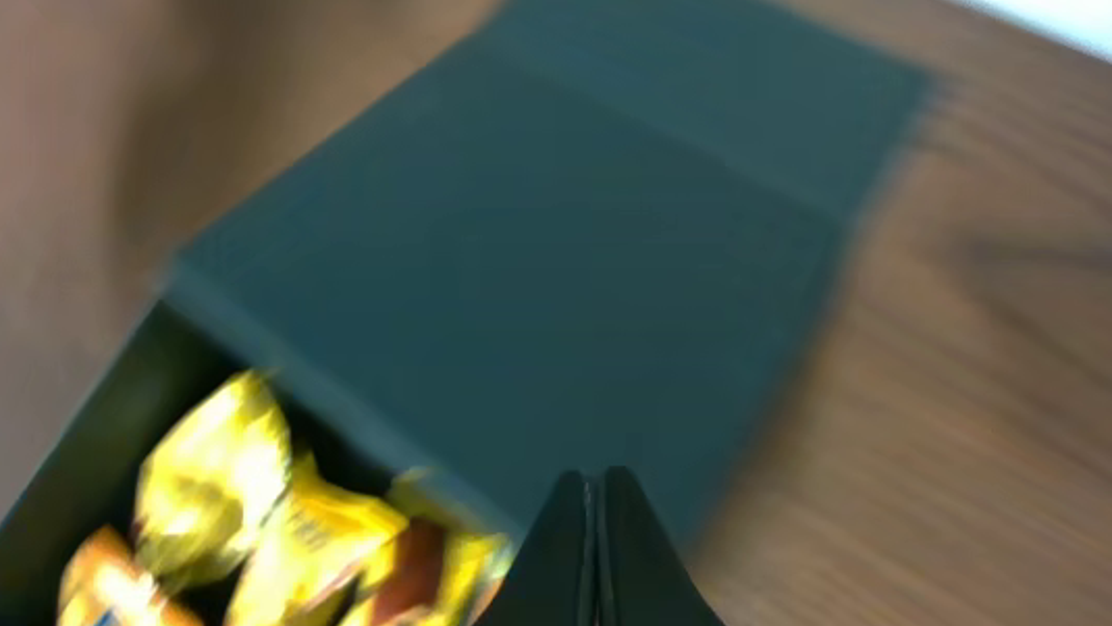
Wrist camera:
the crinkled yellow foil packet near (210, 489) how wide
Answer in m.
I'd put it at 0.052 metres.

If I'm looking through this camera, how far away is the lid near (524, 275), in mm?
248 millimetres, roughly.

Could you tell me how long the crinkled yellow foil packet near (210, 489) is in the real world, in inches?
I make the crinkled yellow foil packet near (210, 489) about 3.2 inches.

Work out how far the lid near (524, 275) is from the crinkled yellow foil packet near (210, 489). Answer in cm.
Around 16.0 centimetres, point to point.

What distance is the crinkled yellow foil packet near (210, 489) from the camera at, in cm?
The depth is 27.4 centimetres.

